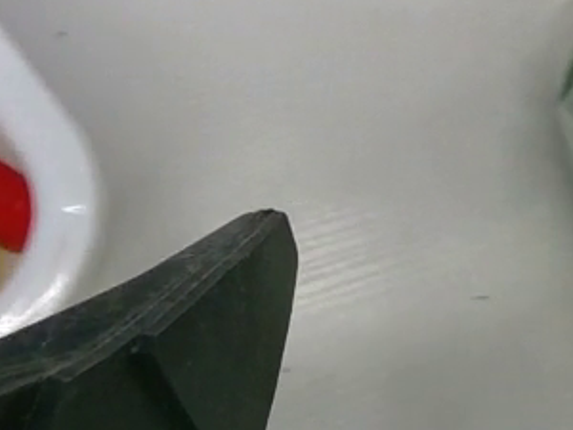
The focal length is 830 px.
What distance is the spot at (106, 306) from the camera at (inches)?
4.2 in.
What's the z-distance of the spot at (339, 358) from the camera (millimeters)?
370 mm.
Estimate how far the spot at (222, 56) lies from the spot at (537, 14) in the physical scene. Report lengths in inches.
6.0 in.
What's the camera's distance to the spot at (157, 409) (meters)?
0.099 m.
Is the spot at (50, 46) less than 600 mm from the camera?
Yes.
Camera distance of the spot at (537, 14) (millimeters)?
392 mm.
